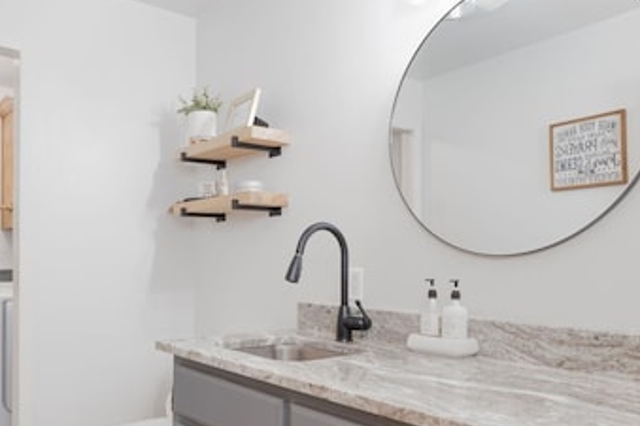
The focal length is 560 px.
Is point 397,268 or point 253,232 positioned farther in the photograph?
point 253,232

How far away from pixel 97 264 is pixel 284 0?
4.80 feet

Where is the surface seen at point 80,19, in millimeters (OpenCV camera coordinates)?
(-1134, -905, 2601)

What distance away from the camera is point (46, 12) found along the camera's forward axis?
2498mm

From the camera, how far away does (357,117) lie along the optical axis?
2.14m

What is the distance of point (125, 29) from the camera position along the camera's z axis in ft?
9.03

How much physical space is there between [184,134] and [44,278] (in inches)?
36.7

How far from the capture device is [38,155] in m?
2.41

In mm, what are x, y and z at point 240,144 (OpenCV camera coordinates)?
(-342, -284, 2359)

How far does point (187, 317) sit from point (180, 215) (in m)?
0.54

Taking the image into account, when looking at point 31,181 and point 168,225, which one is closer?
point 31,181

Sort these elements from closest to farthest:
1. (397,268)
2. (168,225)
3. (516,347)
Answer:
1. (516,347)
2. (397,268)
3. (168,225)

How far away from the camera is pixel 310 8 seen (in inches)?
93.1

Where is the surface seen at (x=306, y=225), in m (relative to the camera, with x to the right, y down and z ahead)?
(-0.06, 0.05, 2.30)

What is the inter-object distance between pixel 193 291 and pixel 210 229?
364 millimetres

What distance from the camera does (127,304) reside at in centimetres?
266

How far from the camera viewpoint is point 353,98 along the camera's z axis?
2156 mm

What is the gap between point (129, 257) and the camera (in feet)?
8.79

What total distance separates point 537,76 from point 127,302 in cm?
200

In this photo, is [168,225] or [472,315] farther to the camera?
[168,225]

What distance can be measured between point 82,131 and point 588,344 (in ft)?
7.23

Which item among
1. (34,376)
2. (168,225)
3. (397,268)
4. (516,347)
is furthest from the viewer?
(168,225)

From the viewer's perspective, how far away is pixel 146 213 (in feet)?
9.04
